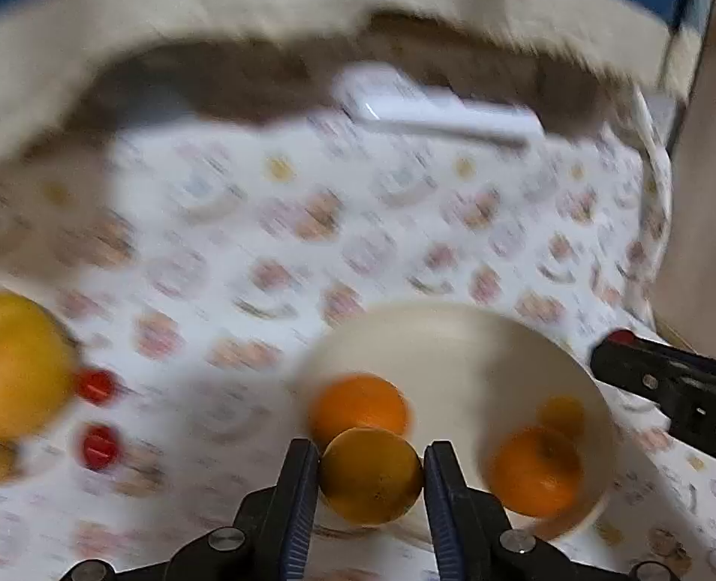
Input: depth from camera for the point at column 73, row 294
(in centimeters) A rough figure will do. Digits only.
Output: 25
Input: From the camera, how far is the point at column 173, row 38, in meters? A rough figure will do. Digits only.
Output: 0.19
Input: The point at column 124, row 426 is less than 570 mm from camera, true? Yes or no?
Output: yes
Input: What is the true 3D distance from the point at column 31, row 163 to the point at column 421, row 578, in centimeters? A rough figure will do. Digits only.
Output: 30
